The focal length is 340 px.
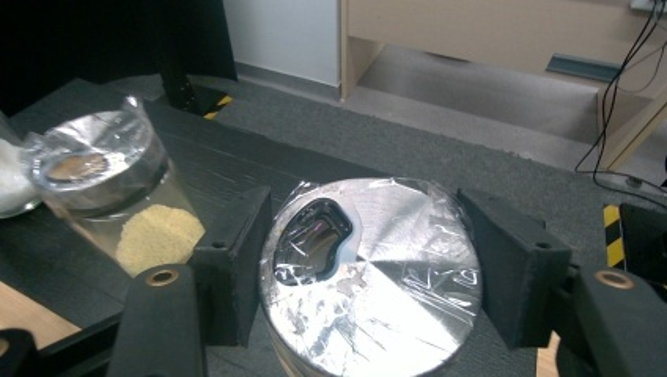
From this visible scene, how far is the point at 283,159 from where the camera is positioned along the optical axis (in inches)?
12.70

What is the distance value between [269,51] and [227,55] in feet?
0.755

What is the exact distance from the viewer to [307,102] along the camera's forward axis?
1.855 m

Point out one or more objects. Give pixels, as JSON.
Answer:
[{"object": "silver lid", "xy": [394, 275]}]

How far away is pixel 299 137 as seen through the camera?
1681 mm

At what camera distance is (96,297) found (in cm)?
24.0

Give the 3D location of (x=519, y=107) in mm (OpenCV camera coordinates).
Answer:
(975, -428, 1782)

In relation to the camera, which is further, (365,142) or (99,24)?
(365,142)

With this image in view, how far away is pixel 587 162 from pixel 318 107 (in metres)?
1.293

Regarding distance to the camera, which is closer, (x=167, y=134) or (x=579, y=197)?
(x=167, y=134)

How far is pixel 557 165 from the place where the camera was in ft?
4.979

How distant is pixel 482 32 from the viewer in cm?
132.2

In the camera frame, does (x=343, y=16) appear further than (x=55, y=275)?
Yes

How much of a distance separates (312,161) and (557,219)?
137.4 centimetres

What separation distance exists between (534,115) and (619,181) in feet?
1.617

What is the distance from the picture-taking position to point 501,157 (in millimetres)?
1559

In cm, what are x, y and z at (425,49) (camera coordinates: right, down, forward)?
(40.2, -61.0, 148.7)

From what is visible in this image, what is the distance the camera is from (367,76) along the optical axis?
1.996 meters
